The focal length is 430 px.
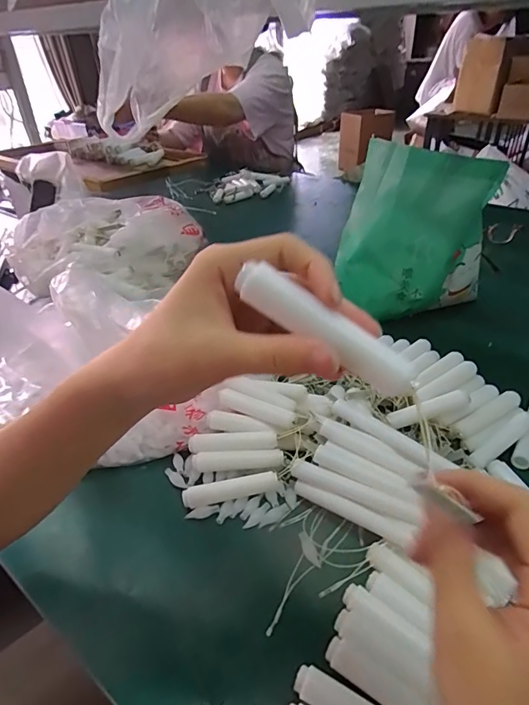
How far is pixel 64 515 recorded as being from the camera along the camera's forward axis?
0.430m

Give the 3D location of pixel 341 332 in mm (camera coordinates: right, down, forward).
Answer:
(33, -9, 187)

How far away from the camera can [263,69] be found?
131.3cm

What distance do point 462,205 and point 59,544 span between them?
577mm

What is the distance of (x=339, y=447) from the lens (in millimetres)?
412

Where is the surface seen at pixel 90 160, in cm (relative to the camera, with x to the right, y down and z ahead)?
(-44.3, -48.9, 110.7)

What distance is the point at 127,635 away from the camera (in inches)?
13.25

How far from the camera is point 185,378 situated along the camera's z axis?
21.1cm

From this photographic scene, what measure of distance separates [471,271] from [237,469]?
44.8 cm

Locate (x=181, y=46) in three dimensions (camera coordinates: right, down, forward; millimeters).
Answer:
(-100, -367, 521)

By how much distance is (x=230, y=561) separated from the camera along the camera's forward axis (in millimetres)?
374

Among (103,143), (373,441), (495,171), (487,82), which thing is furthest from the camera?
(487,82)

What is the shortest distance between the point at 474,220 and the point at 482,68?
6.555 ft

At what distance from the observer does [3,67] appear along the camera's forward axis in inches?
53.50

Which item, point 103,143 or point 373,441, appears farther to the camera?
point 103,143

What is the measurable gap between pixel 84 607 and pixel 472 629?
326 millimetres

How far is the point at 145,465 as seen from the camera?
463mm

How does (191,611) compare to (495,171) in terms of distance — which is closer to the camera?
(191,611)

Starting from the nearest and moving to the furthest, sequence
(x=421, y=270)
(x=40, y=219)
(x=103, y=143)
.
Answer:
(x=421, y=270) < (x=40, y=219) < (x=103, y=143)

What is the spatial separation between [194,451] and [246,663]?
19.1 centimetres

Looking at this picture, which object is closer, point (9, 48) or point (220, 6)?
point (220, 6)

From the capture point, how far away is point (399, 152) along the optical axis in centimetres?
57.2

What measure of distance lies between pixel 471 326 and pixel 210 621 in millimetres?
517
